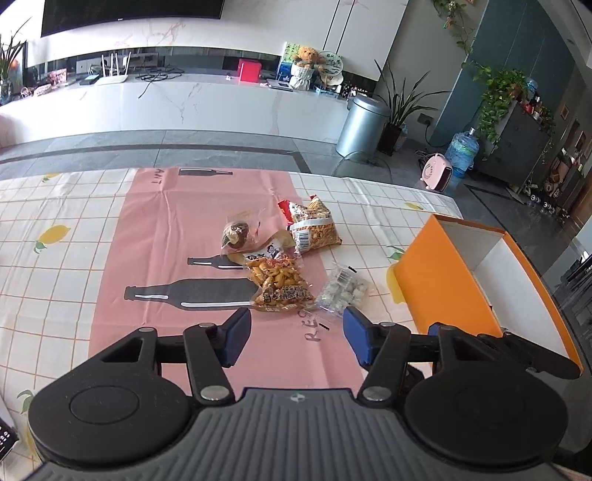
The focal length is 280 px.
### I'd like the distance from the camera to point <463, 297>. (Unit: mm)
271

### How far does the camera sit from point <141, 236>? (Unit: mm)
335

### Depth of point <427, 121> from the viewer? (Unit: mm)
2095

